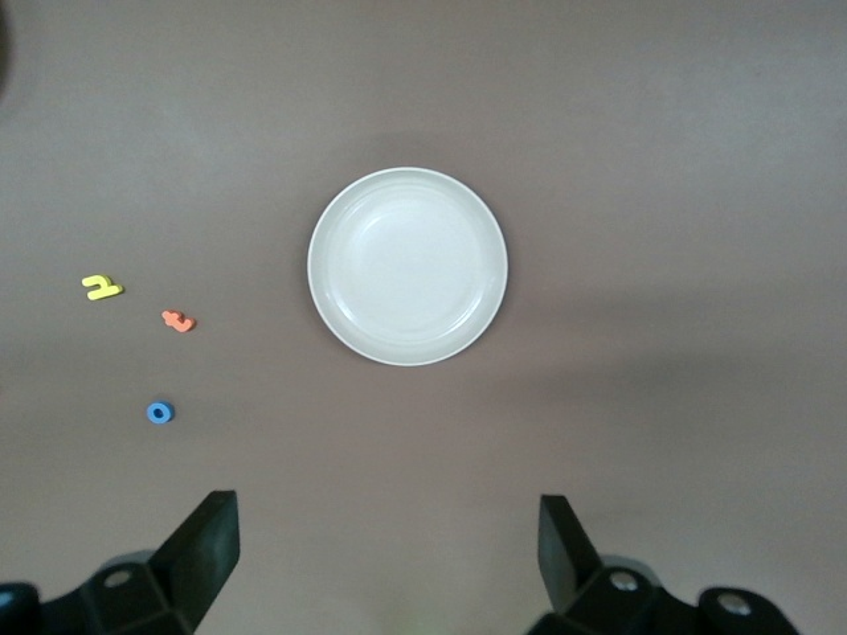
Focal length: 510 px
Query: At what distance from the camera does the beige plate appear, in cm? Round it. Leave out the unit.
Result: 53
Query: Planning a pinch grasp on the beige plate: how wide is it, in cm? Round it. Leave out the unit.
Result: 20
